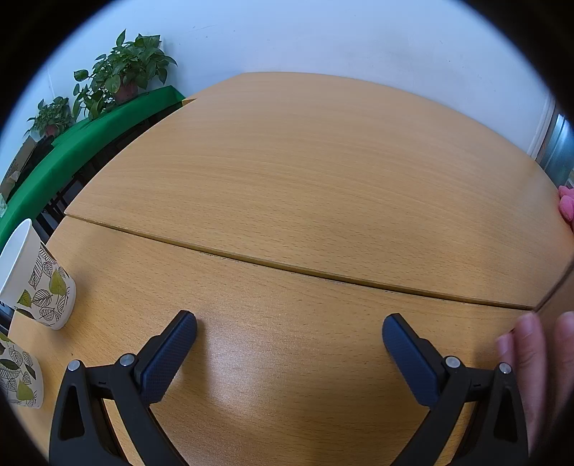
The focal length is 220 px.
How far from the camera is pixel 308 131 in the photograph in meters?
0.237

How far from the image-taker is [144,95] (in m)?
0.588

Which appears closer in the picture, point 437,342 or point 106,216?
point 437,342

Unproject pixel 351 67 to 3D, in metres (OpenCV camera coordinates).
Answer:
(0.212, -0.608, 0.536)

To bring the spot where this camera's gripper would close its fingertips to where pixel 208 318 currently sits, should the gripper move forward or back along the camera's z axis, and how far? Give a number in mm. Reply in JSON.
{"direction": "back", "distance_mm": 20}

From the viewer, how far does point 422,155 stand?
0.721 ft

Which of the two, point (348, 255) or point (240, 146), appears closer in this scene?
point (348, 255)

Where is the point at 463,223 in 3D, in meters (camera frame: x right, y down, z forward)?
(0.159, -0.022, 0.152)

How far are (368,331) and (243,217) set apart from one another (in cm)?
10.9

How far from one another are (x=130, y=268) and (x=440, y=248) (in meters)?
0.225

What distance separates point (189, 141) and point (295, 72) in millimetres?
602

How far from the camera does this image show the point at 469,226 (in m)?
0.150

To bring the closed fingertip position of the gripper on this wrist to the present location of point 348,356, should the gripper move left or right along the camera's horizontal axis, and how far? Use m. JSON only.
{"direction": "right", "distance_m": 0.031}

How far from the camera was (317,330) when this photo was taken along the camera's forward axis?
0.107m

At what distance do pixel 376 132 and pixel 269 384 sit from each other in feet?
0.988

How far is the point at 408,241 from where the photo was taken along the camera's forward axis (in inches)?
5.46

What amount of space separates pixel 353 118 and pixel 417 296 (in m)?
0.278

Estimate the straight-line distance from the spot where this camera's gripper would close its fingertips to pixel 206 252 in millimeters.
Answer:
61

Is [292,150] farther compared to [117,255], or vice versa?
[292,150]

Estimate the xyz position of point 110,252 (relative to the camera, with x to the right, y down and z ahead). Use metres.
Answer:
(-0.144, 0.004, 0.135)

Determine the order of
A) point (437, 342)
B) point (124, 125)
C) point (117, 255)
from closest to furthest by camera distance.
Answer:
1. point (437, 342)
2. point (117, 255)
3. point (124, 125)

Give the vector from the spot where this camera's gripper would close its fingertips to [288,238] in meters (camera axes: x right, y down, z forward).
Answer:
(0.000, -0.041, 0.010)

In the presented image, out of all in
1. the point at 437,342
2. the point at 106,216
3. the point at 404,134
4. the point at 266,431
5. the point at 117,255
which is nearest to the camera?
the point at 266,431

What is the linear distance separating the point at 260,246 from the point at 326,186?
0.249 feet

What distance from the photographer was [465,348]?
3.57 inches

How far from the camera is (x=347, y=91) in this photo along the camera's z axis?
405 mm

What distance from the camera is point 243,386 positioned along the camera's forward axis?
0.294 ft
